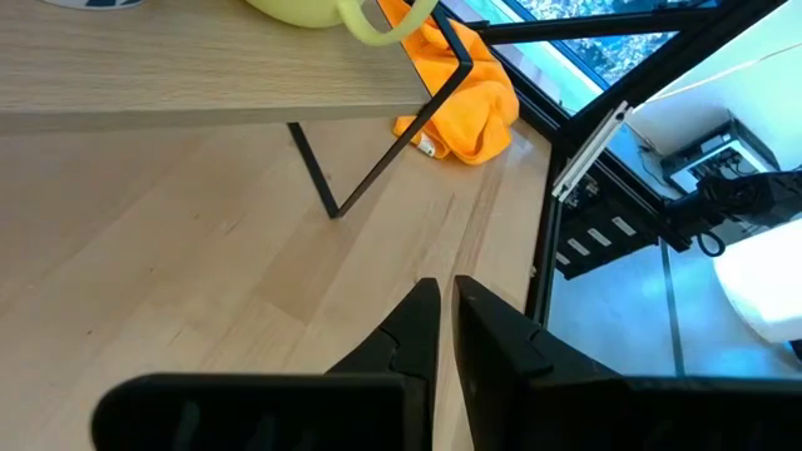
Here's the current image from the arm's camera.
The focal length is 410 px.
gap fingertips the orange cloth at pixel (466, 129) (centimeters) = 37.2
